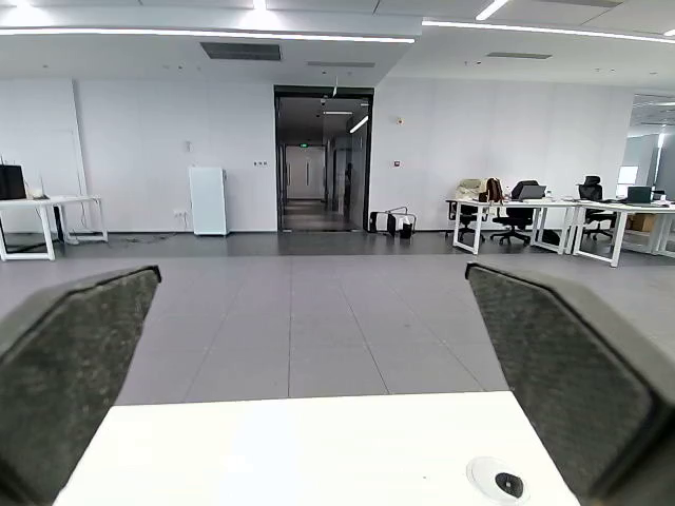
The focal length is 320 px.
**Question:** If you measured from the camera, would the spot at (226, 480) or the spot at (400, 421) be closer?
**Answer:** The spot at (226, 480).

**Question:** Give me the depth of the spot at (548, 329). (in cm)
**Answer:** 6.5 cm.

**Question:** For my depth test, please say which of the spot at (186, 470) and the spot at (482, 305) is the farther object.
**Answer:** The spot at (186, 470).

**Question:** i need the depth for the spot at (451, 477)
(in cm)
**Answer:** 35.0 cm.

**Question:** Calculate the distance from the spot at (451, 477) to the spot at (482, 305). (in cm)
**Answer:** 35.2 cm.

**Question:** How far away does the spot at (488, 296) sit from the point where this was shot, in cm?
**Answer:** 8.5 cm.

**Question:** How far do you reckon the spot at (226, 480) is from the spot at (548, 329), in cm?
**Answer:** 38.5 cm.

